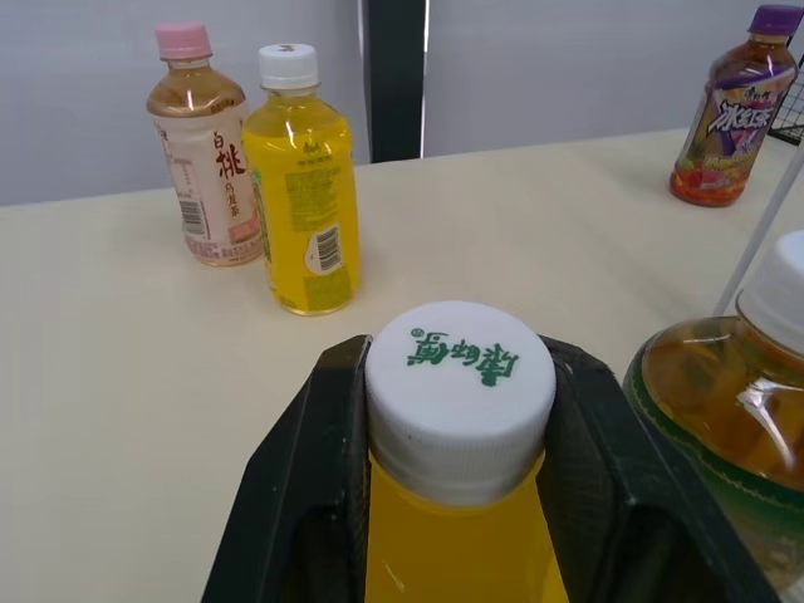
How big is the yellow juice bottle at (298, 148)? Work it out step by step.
Real size ≈ 15.7 cm
Opposite edges: (279, 45), (329, 311)
Size in the image = √((329 − 279)² + (311 − 45)²) = 271 px
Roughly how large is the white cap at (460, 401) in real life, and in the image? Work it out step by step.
Real size ≈ 3.6 cm
Opposite edges: (460, 302), (460, 505)
Size in the image = 505 − 302 = 203 px
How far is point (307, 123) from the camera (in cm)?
26.3
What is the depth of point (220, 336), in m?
0.316
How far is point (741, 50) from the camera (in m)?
0.399
